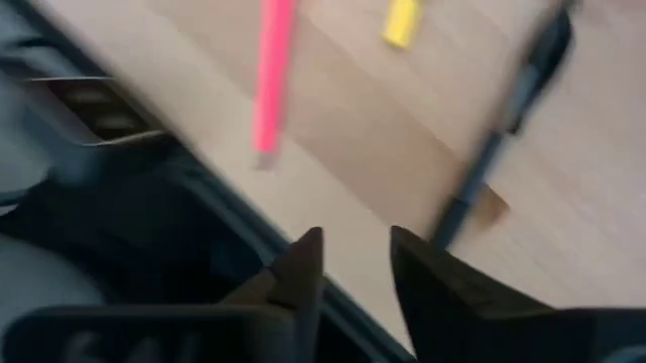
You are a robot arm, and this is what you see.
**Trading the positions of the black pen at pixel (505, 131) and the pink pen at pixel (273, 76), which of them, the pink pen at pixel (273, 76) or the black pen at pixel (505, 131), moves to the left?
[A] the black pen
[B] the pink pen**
A

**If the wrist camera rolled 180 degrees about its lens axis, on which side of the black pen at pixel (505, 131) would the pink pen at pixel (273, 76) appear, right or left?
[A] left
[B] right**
B

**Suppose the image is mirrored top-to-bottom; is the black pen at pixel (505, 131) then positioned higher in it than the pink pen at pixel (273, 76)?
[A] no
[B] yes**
B

